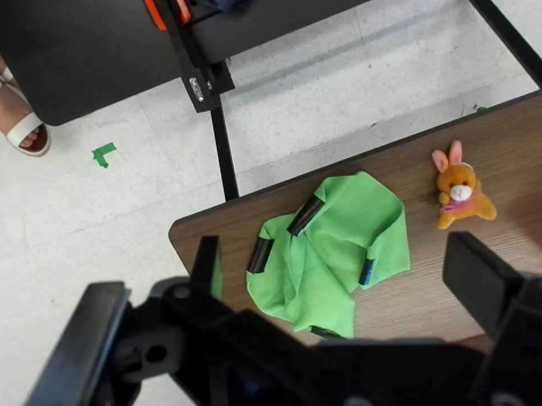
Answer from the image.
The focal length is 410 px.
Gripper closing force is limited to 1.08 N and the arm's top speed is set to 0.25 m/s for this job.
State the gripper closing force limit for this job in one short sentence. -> The gripper closing force is limited to 1.08 N.
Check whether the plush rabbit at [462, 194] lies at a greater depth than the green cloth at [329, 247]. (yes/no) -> No.
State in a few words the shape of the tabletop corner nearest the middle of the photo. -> Rounded corner
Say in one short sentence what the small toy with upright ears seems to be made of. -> It seems to be made of soft plush fabric.
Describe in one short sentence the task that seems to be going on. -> A gripper seems to be reaching over a tabletop to handle or fold a piece of fabric.
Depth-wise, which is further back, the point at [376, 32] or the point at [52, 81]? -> The point at [376, 32].
